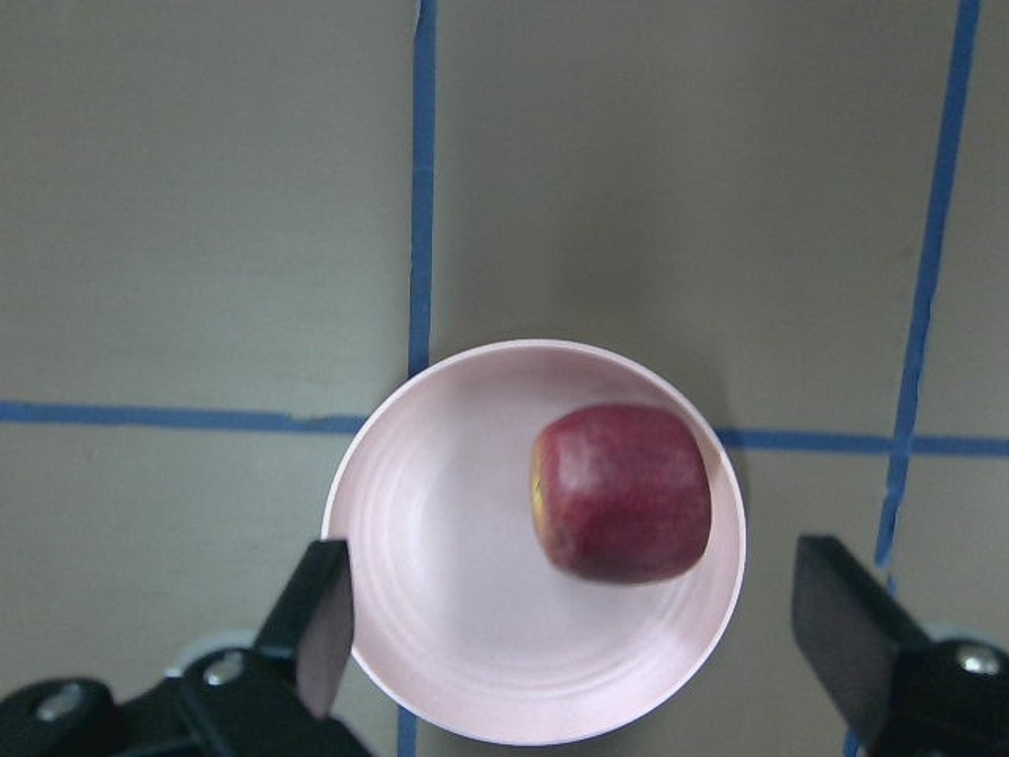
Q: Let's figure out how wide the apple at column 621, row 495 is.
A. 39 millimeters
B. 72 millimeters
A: B
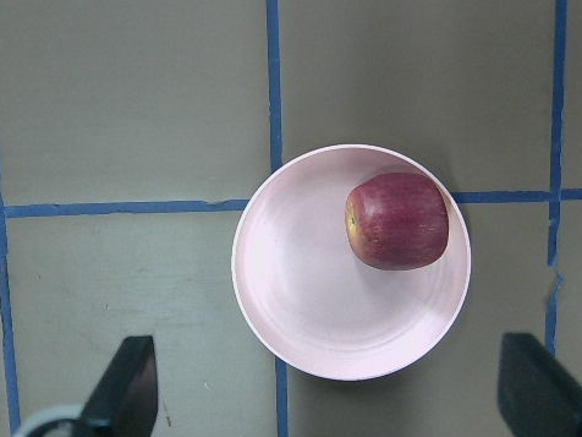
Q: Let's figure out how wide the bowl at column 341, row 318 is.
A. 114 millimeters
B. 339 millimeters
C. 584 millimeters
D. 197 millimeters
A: D
